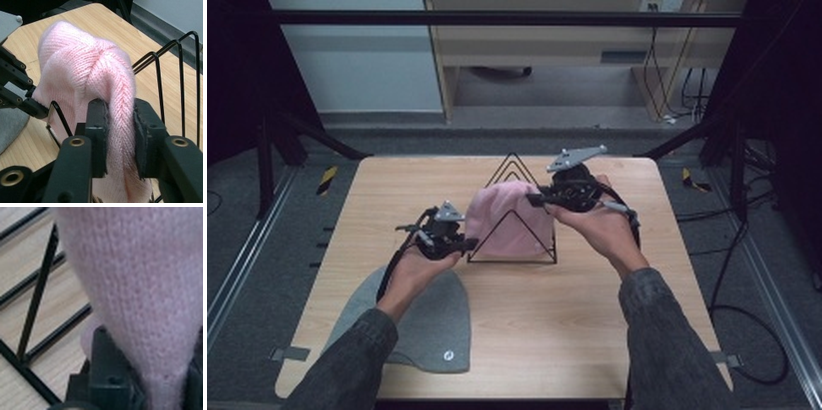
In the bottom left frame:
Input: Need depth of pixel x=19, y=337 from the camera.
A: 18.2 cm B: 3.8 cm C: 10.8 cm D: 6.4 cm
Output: A: 18.2 cm
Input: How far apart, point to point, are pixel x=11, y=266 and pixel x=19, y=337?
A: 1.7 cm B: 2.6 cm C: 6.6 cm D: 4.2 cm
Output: D: 4.2 cm
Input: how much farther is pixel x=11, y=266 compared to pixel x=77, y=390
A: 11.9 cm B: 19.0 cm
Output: A: 11.9 cm
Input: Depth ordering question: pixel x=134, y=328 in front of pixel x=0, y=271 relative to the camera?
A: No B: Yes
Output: B: Yes
